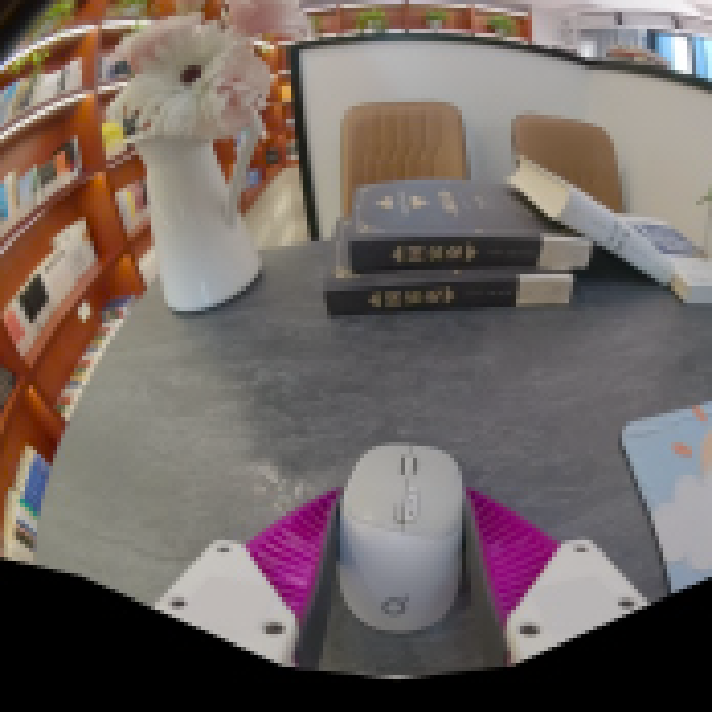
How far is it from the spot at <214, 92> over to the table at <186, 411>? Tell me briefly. Around 0.257 meters.
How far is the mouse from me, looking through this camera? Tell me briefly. 0.114 meters.
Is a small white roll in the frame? no
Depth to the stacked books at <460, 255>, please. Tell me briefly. Roughly 0.302 meters from the viewpoint.
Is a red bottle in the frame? no
